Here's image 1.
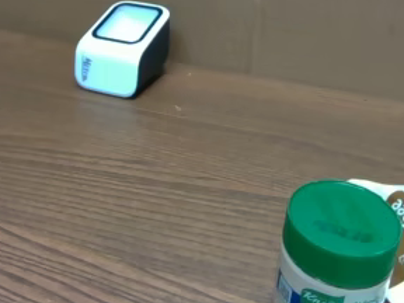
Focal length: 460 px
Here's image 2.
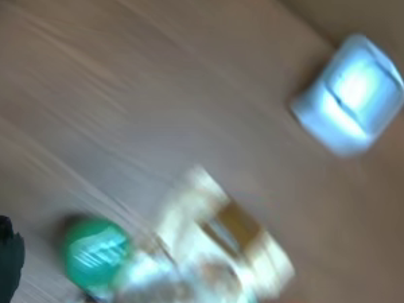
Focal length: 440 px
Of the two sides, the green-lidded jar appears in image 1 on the right.
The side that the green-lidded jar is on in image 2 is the left.
